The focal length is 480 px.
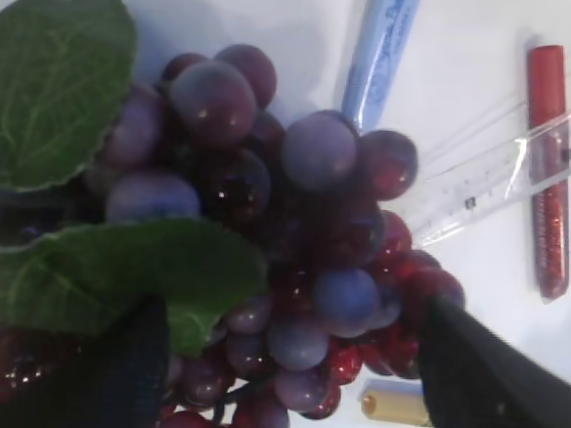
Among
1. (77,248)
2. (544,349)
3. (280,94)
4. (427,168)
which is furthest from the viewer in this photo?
(544,349)

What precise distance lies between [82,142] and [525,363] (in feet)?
0.30

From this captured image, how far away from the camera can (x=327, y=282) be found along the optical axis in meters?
0.12

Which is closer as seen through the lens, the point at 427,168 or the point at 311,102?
the point at 311,102

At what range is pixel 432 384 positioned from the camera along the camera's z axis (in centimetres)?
11.1

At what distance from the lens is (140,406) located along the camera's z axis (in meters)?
0.10

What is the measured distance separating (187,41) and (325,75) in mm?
48

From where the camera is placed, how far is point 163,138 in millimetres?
103

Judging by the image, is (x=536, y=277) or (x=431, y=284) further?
(x=536, y=277)

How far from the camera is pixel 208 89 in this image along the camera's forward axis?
9.7 cm

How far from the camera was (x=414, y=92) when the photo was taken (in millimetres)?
182

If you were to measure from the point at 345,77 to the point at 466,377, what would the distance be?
110 mm

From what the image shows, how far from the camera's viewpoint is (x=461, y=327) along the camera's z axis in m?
0.10

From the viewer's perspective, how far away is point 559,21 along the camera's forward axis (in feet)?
0.65

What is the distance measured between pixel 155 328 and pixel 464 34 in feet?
0.51

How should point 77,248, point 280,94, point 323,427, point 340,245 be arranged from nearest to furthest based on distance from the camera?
1. point 77,248
2. point 340,245
3. point 280,94
4. point 323,427

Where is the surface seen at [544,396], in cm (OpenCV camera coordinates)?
(4.0, 2.8, 7.6)

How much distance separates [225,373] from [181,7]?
0.11 meters

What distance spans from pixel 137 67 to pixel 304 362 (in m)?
0.10

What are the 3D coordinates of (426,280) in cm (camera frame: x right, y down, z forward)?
(4.1, 1.9, 14.1)

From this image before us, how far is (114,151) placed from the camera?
0.10 meters

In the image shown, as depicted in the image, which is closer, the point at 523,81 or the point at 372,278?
the point at 372,278

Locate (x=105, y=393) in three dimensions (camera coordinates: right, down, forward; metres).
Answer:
(-0.030, 0.030, 0.083)
